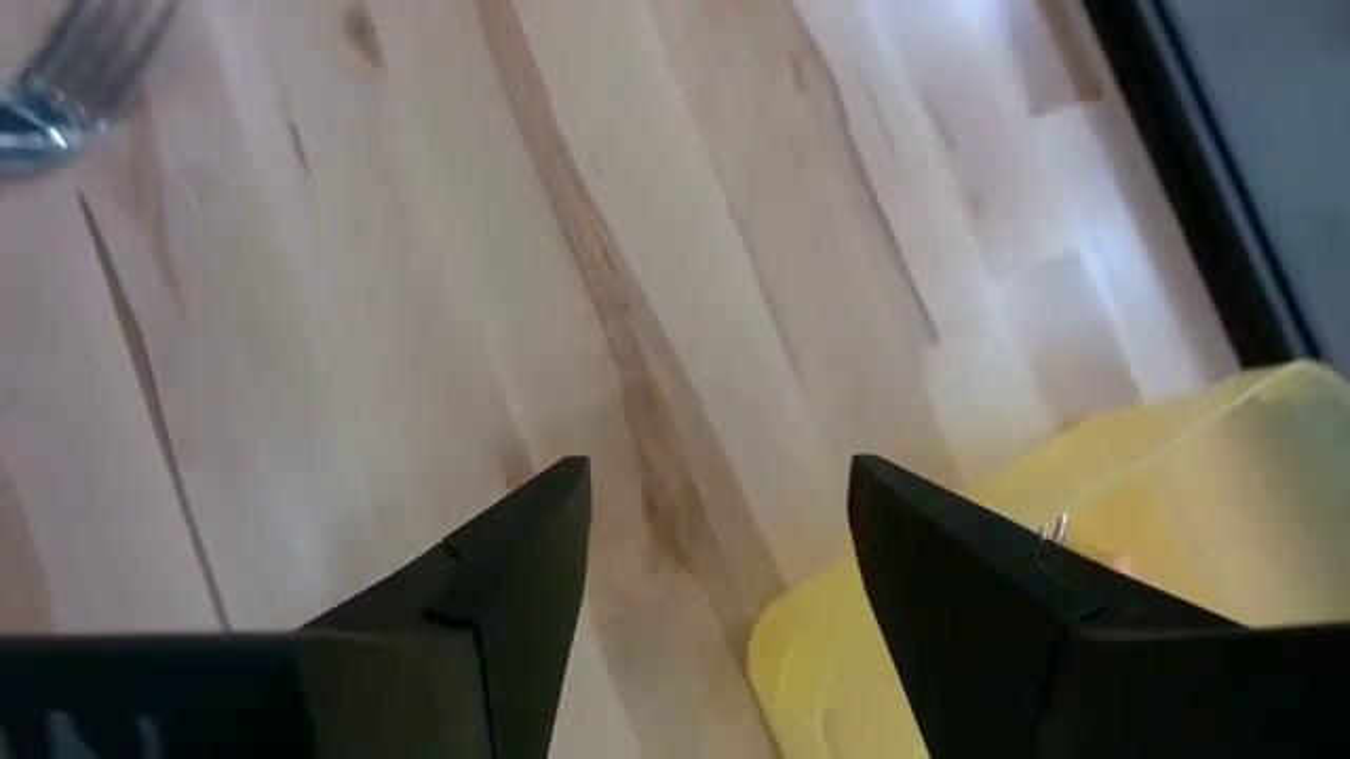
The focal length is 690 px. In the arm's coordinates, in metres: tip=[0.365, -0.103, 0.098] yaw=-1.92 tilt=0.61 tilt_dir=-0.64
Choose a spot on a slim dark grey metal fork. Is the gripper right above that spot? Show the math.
Slim dark grey metal fork: pixel (64, 102)
Spot straight below the gripper: (642, 512)
Offset right in the image ≈ -0.163 m
Offset up in the image ≈ 0.109 m
Image right, in the arm's axes = (cos(yaw), sin(yaw)) = (cos(-1.92), sin(-1.92)) = (-0.342, -0.940)
Image up, in the arm's axes = (-sin(yaw), cos(yaw)) = (0.940, -0.342)
Move = offset right · image right + offset up · image up = -0.163 · (-0.342, -0.940) + 0.109 · (0.940, -0.342) = (0.158, 0.116) m
Target = tip + move = (0.365, -0.103) + (0.158, 0.116) = (0.523, 0.013) m
Length of the move = √(0.158² + 0.116²) = 0.196 m
Lined up (within 0.02 m)? 0.196 ≥ 0.02, so no
